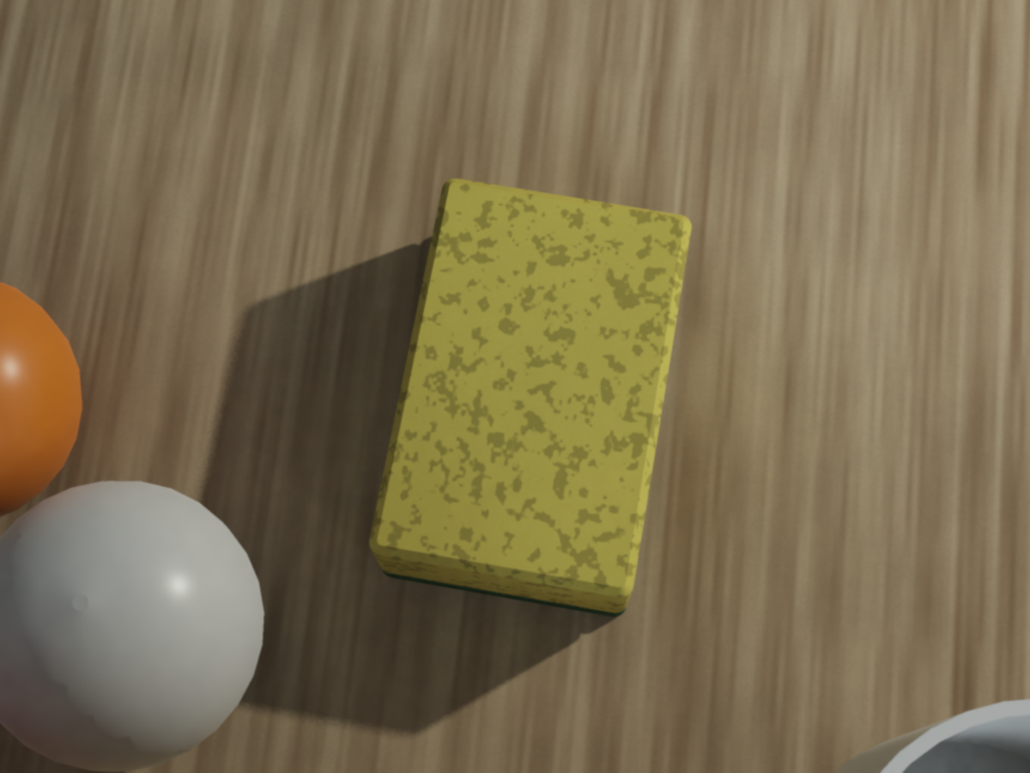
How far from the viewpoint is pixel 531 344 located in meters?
0.407

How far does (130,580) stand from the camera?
362 millimetres

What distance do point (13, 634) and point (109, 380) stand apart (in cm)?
9.7

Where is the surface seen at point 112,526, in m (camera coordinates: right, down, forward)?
(-0.088, 0.031, 0.369)

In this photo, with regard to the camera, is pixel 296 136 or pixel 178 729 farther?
pixel 296 136

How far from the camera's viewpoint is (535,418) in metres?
0.402

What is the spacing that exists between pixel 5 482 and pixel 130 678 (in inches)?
2.56

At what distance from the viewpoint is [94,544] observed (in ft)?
1.198

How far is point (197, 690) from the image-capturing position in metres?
0.369

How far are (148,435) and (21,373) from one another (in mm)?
52

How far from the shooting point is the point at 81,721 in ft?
1.189

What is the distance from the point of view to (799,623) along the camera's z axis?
16.63 inches

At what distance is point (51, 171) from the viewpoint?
459 mm

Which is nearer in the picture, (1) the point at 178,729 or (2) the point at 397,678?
(1) the point at 178,729

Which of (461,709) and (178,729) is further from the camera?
(461,709)

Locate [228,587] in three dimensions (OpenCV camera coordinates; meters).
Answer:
(-0.064, 0.045, 0.377)

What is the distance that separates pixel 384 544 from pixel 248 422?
0.215 feet
